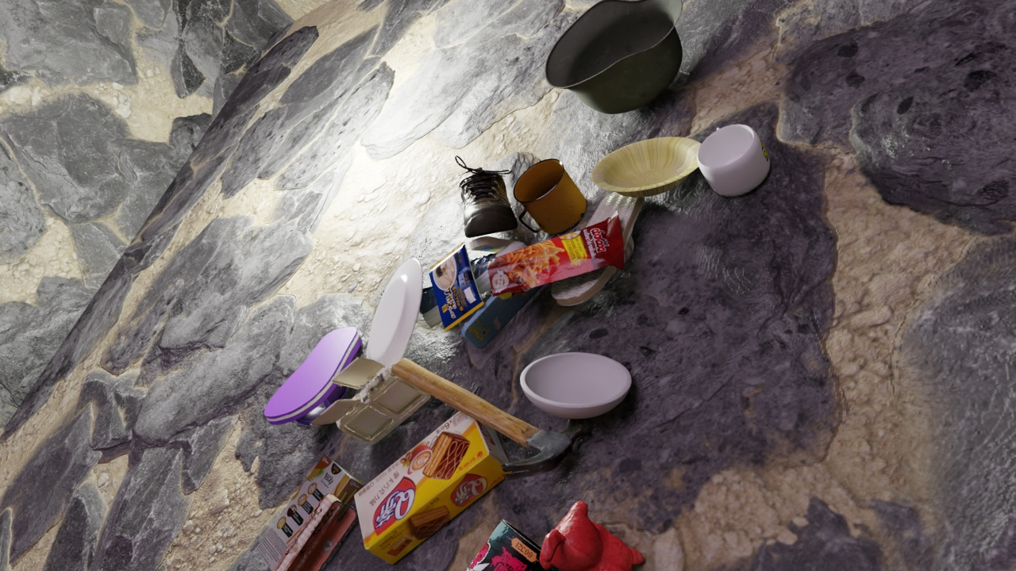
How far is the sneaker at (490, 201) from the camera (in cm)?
130.0
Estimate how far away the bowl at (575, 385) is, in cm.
99.0
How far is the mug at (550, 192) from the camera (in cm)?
127.6
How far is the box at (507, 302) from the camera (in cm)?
122.2
